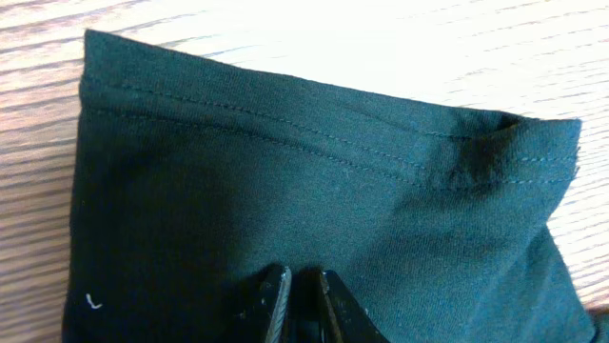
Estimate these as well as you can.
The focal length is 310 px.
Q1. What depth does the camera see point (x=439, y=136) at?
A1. Point (x=439, y=136) sits about 11.6 cm away.

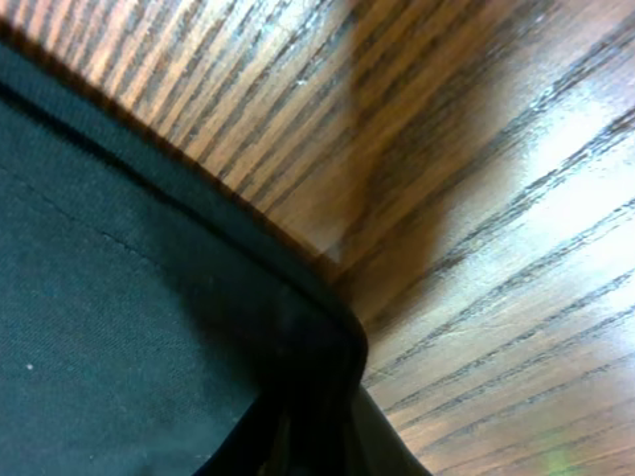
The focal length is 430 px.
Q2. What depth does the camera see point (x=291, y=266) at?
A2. Point (x=291, y=266) sits about 7.5 cm away.

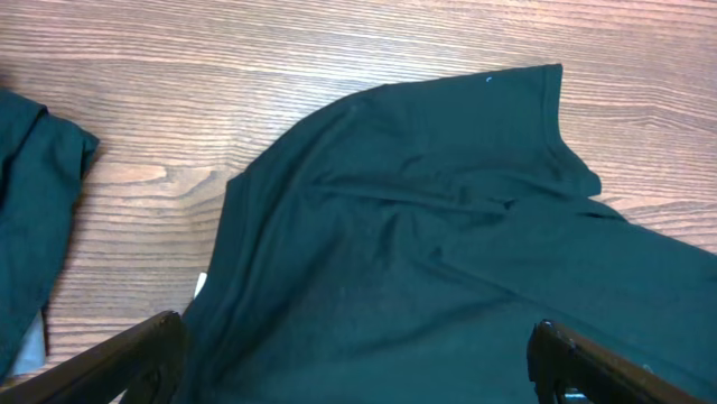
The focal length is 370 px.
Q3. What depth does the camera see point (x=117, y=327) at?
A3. Point (x=117, y=327) sits about 28.6 cm away.

